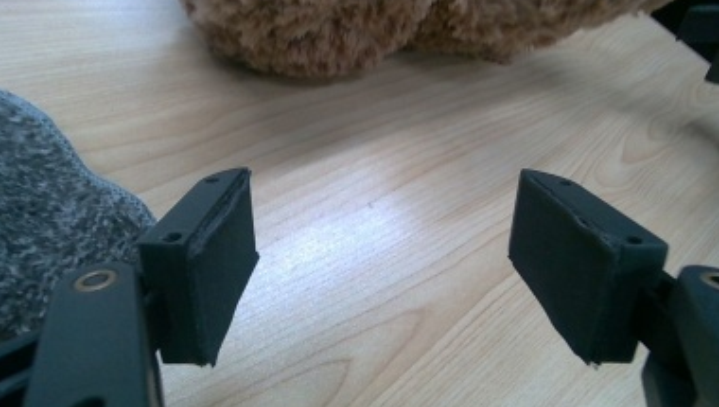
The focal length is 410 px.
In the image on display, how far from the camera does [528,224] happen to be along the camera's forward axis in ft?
0.326

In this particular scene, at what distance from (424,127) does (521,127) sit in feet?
0.251

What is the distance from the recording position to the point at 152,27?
214mm

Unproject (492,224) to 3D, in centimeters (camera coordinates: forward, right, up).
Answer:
(21.6, 7.0, -1.1)

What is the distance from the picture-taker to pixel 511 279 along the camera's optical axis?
0.655 ft

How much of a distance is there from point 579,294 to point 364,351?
0.312ft

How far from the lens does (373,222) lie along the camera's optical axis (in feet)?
0.628

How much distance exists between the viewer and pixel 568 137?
0.934 feet

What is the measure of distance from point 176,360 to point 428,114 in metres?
0.205

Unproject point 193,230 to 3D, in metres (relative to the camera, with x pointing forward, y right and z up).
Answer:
(0.074, -0.030, -0.005)

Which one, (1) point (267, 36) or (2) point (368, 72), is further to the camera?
(2) point (368, 72)

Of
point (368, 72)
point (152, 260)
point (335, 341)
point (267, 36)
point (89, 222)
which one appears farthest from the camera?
point (368, 72)

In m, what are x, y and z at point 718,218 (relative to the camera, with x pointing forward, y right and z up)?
(0.289, 0.253, -0.011)

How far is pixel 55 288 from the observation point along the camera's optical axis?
6.8 centimetres

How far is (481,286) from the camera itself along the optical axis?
191mm

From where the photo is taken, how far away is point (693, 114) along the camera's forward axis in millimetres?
370

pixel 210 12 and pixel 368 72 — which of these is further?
pixel 368 72

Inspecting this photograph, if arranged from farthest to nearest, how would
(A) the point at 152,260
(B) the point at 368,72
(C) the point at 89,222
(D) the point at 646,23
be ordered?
(D) the point at 646,23 → (B) the point at 368,72 → (C) the point at 89,222 → (A) the point at 152,260

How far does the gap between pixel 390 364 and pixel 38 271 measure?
0.118 m

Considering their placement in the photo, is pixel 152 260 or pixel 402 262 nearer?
pixel 152 260

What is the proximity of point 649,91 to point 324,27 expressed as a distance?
1.075 feet

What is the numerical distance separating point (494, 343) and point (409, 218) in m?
0.067

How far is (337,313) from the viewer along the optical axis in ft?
0.531
